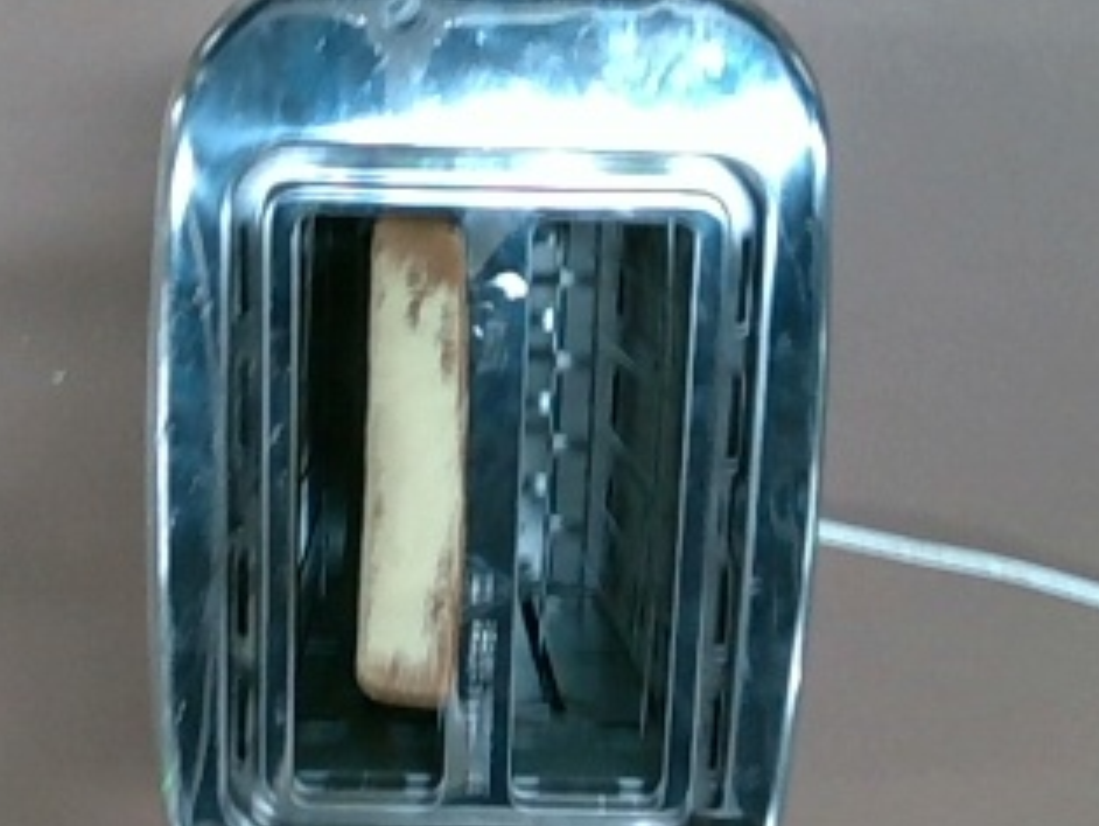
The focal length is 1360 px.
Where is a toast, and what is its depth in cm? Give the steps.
Location: (411, 456)
Edges: (406, 705), (423, 218)
Span in the image = √((423 - 406)² + (705 - 218)²) = 487 px
Real span ≈ 11.2 cm
Distance from the camera = focal length × real span / span in the image = 1360 × 11.2 / 487 = 31.3 cm
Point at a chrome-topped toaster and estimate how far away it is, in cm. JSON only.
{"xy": [474, 519], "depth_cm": 31.4}
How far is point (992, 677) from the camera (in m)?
0.501
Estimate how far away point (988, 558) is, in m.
0.493
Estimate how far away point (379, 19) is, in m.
0.292
